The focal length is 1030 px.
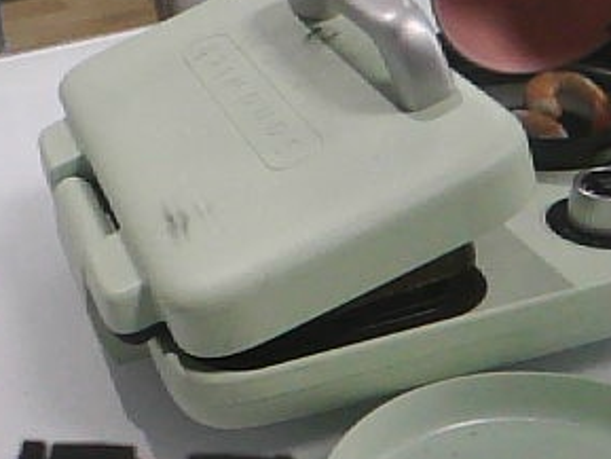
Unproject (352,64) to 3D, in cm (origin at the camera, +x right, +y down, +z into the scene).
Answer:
(2.1, -7.7, 49.4)

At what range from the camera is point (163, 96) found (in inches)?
20.74

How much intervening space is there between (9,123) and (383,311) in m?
0.423

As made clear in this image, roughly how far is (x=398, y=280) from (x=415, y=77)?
0.278 ft

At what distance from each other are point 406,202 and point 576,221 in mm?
118

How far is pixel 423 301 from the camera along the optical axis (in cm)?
45.7

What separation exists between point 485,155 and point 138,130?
177mm

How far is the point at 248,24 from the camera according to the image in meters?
0.559

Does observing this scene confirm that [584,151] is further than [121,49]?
No

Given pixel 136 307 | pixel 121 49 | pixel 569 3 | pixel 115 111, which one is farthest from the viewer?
pixel 569 3

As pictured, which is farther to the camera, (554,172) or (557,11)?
(557,11)

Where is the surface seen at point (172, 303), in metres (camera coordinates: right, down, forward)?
(-0.053, 0.029, 0.408)

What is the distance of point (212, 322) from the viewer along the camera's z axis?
40.4cm

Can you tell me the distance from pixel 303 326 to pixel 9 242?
0.260m

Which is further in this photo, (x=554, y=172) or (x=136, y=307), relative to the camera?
(x=554, y=172)

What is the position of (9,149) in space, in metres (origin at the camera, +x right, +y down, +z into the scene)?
(-0.213, -0.059, 0.734)

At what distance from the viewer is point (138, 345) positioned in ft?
1.473

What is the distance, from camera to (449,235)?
1.387ft

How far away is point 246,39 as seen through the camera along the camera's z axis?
545 millimetres

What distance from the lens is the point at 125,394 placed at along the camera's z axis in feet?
1.633

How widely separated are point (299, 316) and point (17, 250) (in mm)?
265

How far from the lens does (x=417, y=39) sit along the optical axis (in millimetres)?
439

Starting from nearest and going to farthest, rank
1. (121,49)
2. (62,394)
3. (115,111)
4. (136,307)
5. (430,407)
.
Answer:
(136,307)
(430,407)
(62,394)
(115,111)
(121,49)
